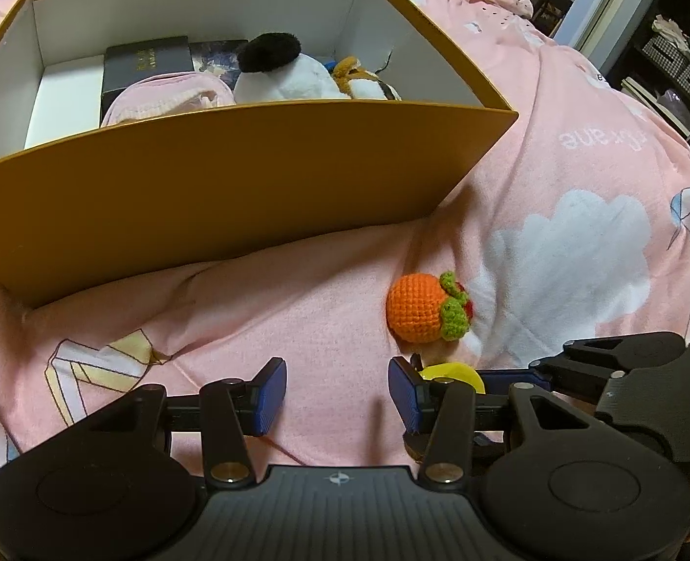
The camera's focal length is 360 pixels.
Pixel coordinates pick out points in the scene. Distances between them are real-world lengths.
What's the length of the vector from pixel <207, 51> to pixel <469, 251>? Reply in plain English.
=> The segment joining pixel <207, 51> and pixel <469, 251> has a length of 27.0 centimeters.
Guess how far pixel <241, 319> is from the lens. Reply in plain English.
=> Pixel <241, 319> lies at roughly 18.8 centimeters from the camera.
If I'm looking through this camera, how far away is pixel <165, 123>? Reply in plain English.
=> The camera sees pixel <165, 123> at a depth of 10.5 centimeters.
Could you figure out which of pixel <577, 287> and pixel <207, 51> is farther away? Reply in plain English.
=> Comparing pixel <577, 287> with pixel <207, 51>, the object at greater depth is pixel <207, 51>.
